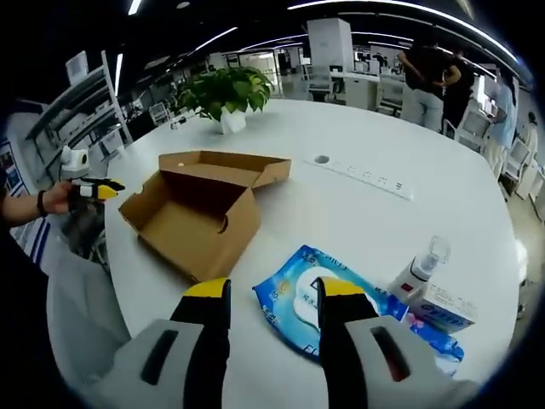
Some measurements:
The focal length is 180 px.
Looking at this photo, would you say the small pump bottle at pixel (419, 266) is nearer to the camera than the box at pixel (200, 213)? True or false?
True

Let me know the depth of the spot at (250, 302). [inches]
~8.9 inches

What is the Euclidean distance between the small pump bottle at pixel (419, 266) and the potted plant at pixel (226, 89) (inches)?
~27.4 inches

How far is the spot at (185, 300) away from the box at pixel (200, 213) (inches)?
~12.4 inches

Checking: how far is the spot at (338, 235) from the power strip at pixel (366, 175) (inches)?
~7.5 inches

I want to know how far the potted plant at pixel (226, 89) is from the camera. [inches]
~21.2 inches

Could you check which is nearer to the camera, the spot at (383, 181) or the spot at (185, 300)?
The spot at (185, 300)

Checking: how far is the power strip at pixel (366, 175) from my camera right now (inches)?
~15.0 inches

